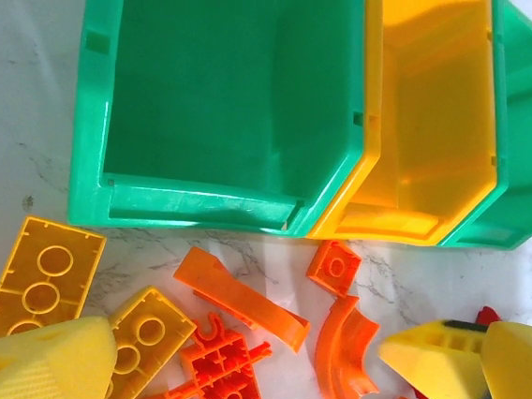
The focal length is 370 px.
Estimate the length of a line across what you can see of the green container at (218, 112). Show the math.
Real size ≈ 12.3 cm
Edge pixels: (75, 116), (360, 118)
Apparent size = sqrt((360 - 75)^2 + (118 - 116)^2) = 285 px
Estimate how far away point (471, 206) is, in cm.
25.3
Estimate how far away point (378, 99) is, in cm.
18.4
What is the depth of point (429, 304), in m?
0.322
